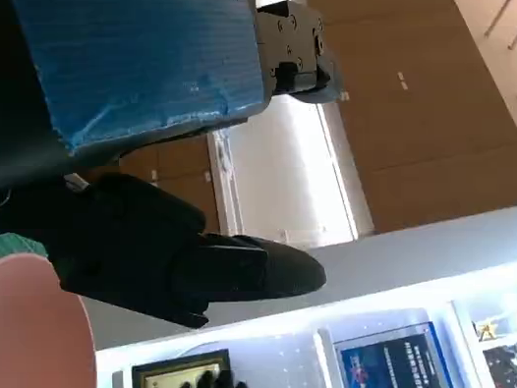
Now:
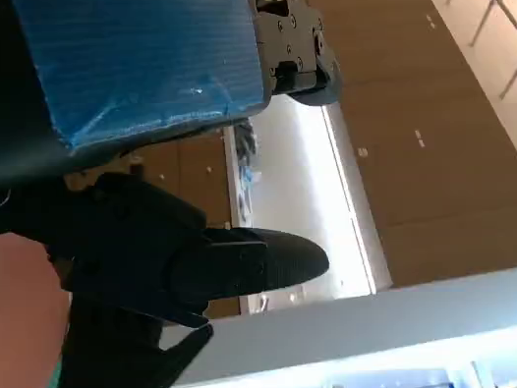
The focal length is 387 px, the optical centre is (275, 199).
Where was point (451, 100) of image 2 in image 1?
[436, 39]
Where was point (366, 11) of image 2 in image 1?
out of view
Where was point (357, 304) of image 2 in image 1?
[343, 250]
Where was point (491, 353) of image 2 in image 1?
[470, 292]
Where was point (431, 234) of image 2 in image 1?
[413, 178]
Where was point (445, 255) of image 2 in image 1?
[426, 199]
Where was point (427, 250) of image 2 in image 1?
[408, 195]
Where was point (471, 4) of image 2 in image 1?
out of view
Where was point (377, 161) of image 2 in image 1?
[360, 105]
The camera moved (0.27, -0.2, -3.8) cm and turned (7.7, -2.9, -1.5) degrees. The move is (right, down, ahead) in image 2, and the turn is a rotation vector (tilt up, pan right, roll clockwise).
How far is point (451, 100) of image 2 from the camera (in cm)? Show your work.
Match in image 1: (436, 39)
Lens distortion: small
Corrected for the turn = (436, 39) rotated by (-7.7, 2.9, 1.5) degrees = (455, 99)
Parallax in x = 455 - 451 = 4 px, too small to triangulate
Depth by eye ≈ 223.1 cm
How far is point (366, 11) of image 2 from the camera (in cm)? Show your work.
Match in image 1: out of view, so can't triangulate
Depth by eye ≈ 269.7 cm
